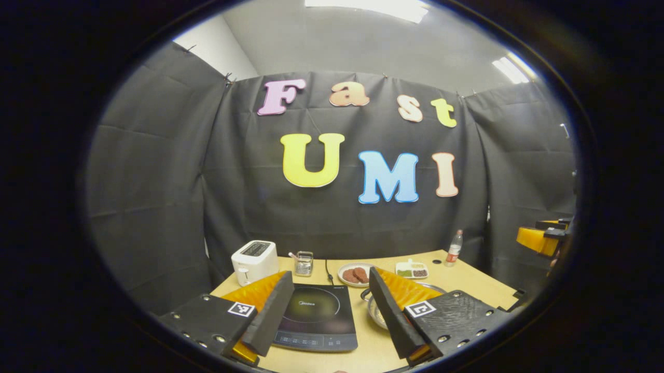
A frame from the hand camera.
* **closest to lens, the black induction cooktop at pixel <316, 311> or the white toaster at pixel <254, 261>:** black induction cooktop
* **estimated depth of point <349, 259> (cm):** 89.8
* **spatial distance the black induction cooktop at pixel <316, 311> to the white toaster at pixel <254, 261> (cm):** 29.7
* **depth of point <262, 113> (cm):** 87.7
